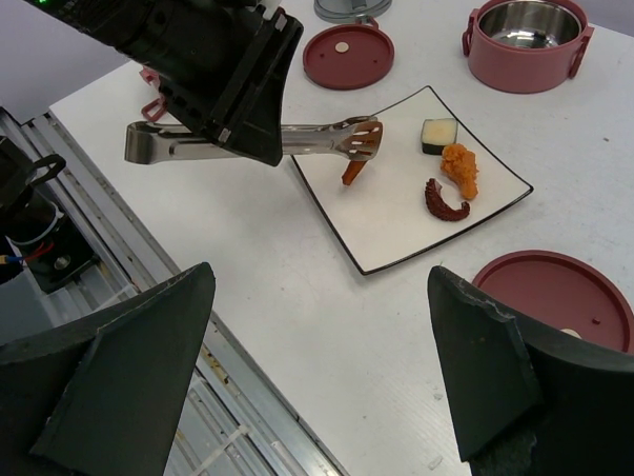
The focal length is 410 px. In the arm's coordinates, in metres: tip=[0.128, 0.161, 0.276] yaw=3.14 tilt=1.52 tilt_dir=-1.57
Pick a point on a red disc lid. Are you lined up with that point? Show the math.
Red disc lid: at (554, 289)
Going straight down, the gripper lands at: (369, 425)
Error right in the image ≈ 0.188 m
Error up in the image ≈ 0.117 m
Image right, in the arm's axes = (cos(yaw), sin(yaw)) = (cos(3.14), sin(3.14)) = (-1.000, 0.002)
Image up, in the arm's axes = (-sin(yaw), cos(yaw)) = (-0.002, -1.000)
Move = error right × image right + error up × image up = 0.188 × (-1.000, 0.002) + 0.117 × (-0.002, -1.000) = (-0.188, -0.117) m
Target = tip + move = (0.128, 0.161) + (-0.188, -0.117) = (-0.060, 0.044) m
Distance to move = √((-0.188)² + (-0.117)²) = 0.221 m
Lined up (within 0.02 m)? 0.221 ≥ 0.02, so no
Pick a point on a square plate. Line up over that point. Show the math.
Square plate: at (384, 225)
Going straight down, the gripper lands at: (369, 425)
Error right in the image ≈ 0.026 m
Error up in the image ≈ 0.203 m
Image right, in the arm's axes = (cos(yaw), sin(yaw)) = (cos(3.14), sin(3.14)) = (-1.000, 0.002)
Image up, in the arm's axes = (-sin(yaw), cos(yaw)) = (-0.002, -1.000)
Move = error right × image right + error up × image up = 0.026 × (-1.000, 0.002) + 0.203 × (-0.002, -1.000) = (-0.026, -0.203) m
Target = tip + move = (0.128, 0.161) + (-0.026, -0.203) = (0.102, -0.042) m
Distance to move = √((-0.026)² + (-0.203)²) = 0.205 m
Lined up before moving (within 0.02 m)? 0.205 ≥ 0.02, so no
